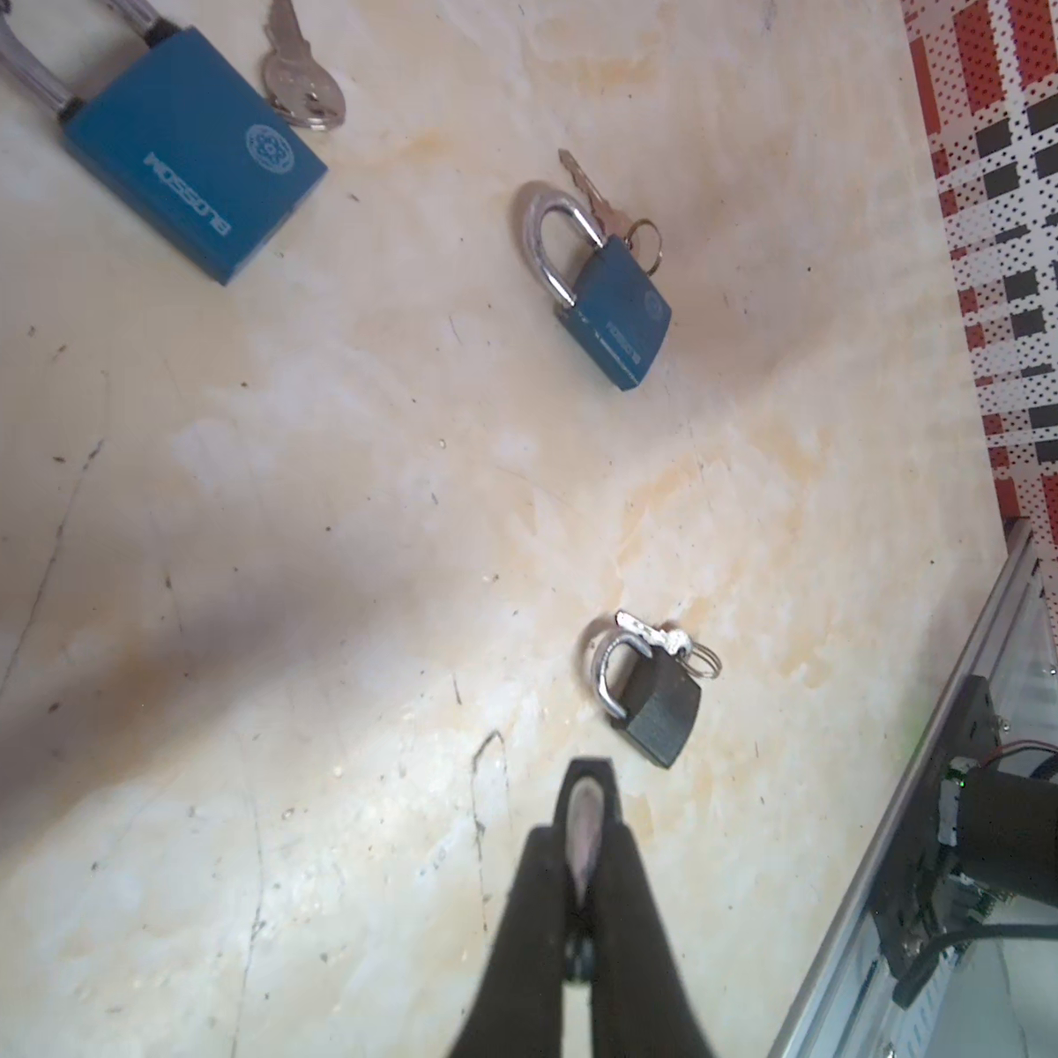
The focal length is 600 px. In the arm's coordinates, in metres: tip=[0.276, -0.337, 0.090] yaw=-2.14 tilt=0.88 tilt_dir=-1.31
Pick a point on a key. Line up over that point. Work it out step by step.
Key: at (304, 90)
Going straight down, the gripper lands at: (376, 767)
Error right in the picture ≈ -0.030 m
Error up in the picture ≈ 0.159 m
Picture right, in the arm's axes = (cos(yaw), sin(yaw)) = (cos(-2.14), sin(-2.14)) = (-0.539, -0.842)
Picture up, in the arm's axes = (-sin(yaw), cos(yaw)) = (0.842, -0.539)
Move = error right × picture right + error up × picture up = -0.030 × (-0.539, -0.842) + 0.159 × (0.842, -0.539) = (0.150, -0.060) m
Goal = tip + move = (0.276, -0.337) + (0.150, -0.060) = (0.426, -0.397) m
Distance to move = √(0.150² + (-0.060)²) = 0.162 m
Already lined up (within 0.02 m)? 0.162 ≥ 0.02, so no
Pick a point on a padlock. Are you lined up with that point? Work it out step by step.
Padlock: at (615, 314)
Going straight down, the gripper lands at: (376, 767)
Error right in the picture ≈ 0.068 m
Error up in the picture ≈ 0.130 m
Picture right, in the arm's axes = (cos(yaw), sin(yaw)) = (cos(-2.14), sin(-2.14)) = (-0.539, -0.842)
Picture up, in the arm's axes = (-sin(yaw), cos(yaw)) = (0.842, -0.539)
Move = error right × picture right + error up × picture up = 0.068 × (-0.539, -0.842) + 0.130 × (0.842, -0.539) = (0.073, -0.127) m
Goal = tip + move = (0.276, -0.337) + (0.073, -0.127) = (0.349, -0.464) m
Distance to move = √(0.073² + (-0.127)²) = 0.146 m
Lined up (within 0.02 m)? 0.146 ≥ 0.02, so no
